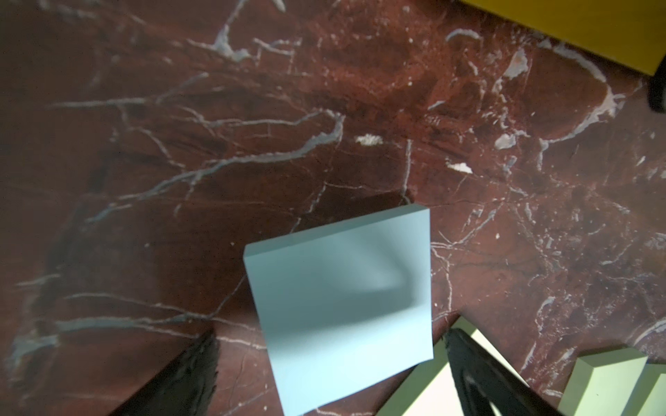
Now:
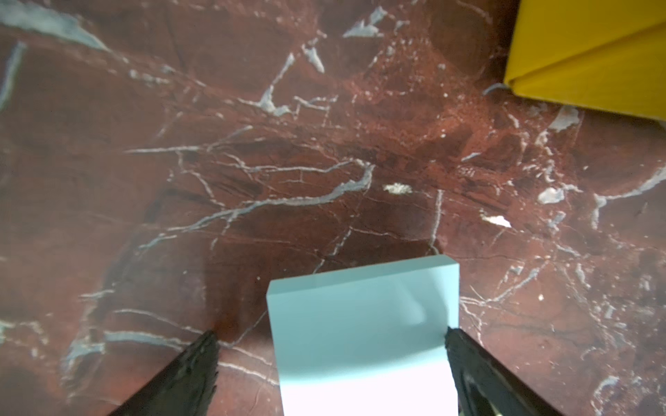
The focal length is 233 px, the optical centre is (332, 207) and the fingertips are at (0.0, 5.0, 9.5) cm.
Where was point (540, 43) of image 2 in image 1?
out of view
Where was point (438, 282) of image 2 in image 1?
[411, 230]
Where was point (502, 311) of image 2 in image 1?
[466, 251]
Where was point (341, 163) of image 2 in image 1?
[310, 114]
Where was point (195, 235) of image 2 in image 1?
[154, 202]
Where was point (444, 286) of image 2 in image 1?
[416, 233]
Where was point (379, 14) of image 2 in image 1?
out of view
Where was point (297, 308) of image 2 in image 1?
[277, 271]
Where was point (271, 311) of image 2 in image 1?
[248, 276]
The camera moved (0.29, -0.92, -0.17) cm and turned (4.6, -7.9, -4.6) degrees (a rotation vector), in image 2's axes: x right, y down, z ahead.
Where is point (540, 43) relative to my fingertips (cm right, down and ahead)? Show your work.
In image 1: out of view, so can't triangulate
Depth by eye ≈ 7.7 cm
Right of the camera ≈ 6.9 cm
Down from the camera ≈ -5.1 cm
Offset = (right, down, depth) - fingertips = (6.9, -5.1, 7.7) - (0.0, 5.0, 9.5) = (6.9, -10.1, -1.8) cm
If I closed now, would that point be between the fingertips? no
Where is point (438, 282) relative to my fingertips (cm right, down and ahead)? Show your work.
In image 1: (411, 230)
Lens distortion: small, but non-square pixels can throw off triangulation
Depth by eye ≈ 9.2 cm
Right of the camera ≈ 4.2 cm
Down from the camera ≈ 2.8 cm
Offset = (right, down, depth) - fingertips = (4.2, 2.8, 9.2) - (0.0, 5.0, 9.5) = (4.2, -2.2, -0.3) cm
If I closed now, would that point be between the fingertips? no
